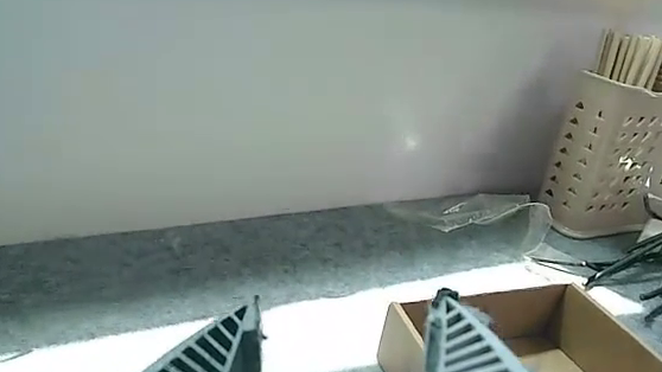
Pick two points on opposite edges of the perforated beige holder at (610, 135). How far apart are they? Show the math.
Real size: about 15.6 cm
Opposite edges: (583, 237), (634, 86)
Apparent size = sqrt((634 - 583)^2 + (237 - 86)^2) = 159 px
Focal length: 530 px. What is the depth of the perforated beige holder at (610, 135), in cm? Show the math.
Distance = focal length * real size / apparent size = 530 * 15.6 / 159 = 52.0 cm
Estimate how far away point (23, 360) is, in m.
0.344
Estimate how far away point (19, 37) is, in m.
0.380
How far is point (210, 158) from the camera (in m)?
0.482
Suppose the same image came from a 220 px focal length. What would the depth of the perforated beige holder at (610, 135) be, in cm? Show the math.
Distance = focal length * real size / apparent size = 220 * 15.6 / 159 = 21.6 cm
